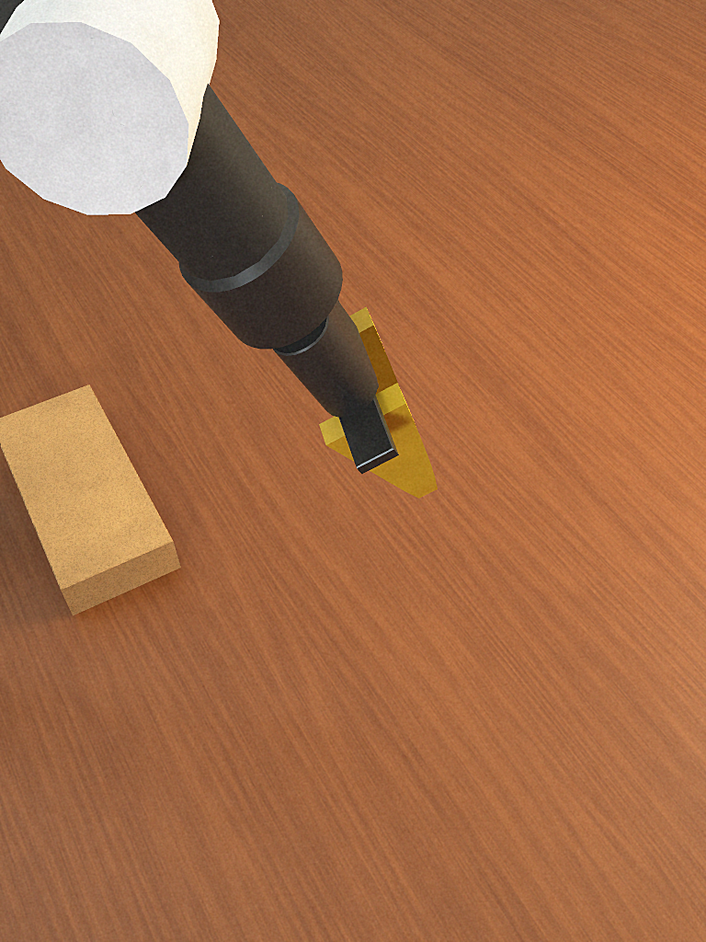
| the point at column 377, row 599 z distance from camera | 0.732 m |
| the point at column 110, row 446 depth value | 0.794 m |
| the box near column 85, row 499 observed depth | 0.758 m |
